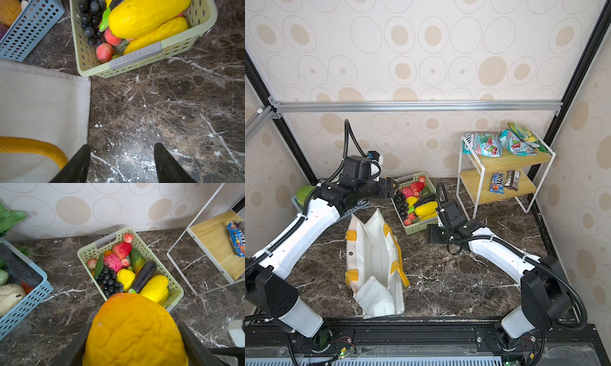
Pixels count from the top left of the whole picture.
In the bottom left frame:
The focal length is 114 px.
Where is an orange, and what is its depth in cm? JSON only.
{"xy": [135, 329], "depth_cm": 6.6}
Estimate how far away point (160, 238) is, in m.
0.55
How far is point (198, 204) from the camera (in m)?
0.52
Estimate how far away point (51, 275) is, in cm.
37.4
